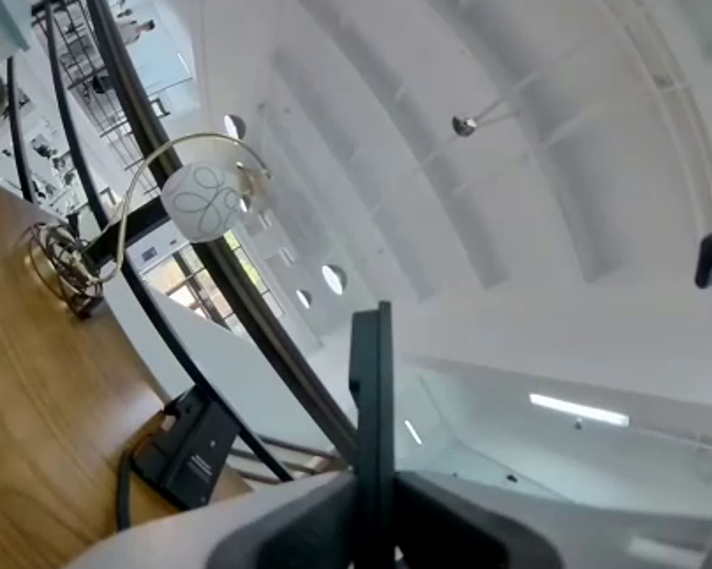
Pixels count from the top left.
Question: How far into the scene is the spot at (436, 99), counting from the camera (metres)? Round it.
Answer: ~3.1 metres.

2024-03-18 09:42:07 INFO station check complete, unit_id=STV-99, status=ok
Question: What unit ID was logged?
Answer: STV-99

Question: Say the depth of the spot at (291, 374). Give it in metres. Round it.
Answer: ~0.7 metres.

Question: Estimate the distance from the camera to the spot at (187, 448). Give it in metres. Round it.
Answer: ~0.3 metres.

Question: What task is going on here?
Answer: Unclear; no object is visibly being handled

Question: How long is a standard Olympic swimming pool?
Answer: A standard Olympic swimming pool is 50 metres long.

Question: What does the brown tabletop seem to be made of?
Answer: Wood

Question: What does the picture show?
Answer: A tilted view past a dark gripper shows a wooden surface with a lamp and a black device, beside railings in a bright white room with a ribbed ceiling.

